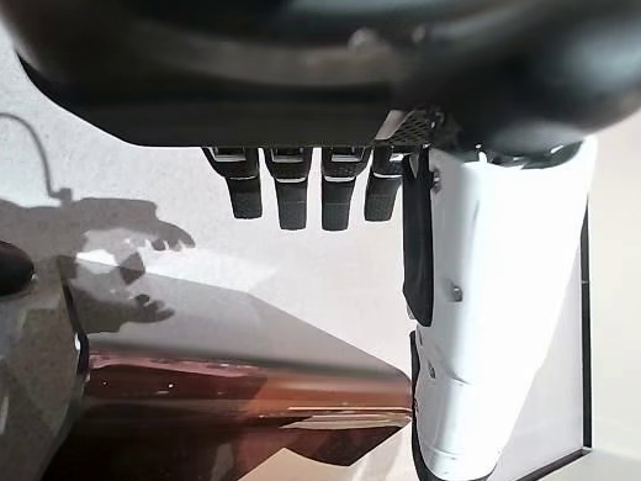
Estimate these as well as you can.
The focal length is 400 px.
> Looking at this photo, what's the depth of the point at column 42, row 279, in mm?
484 millimetres
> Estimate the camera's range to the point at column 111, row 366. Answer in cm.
19.2 centimetres
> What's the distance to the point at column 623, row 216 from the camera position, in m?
1.391 metres
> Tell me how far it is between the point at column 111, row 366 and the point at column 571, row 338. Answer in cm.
159.1 centimetres
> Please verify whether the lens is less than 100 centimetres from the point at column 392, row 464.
yep
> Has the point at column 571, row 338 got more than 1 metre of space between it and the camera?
yep
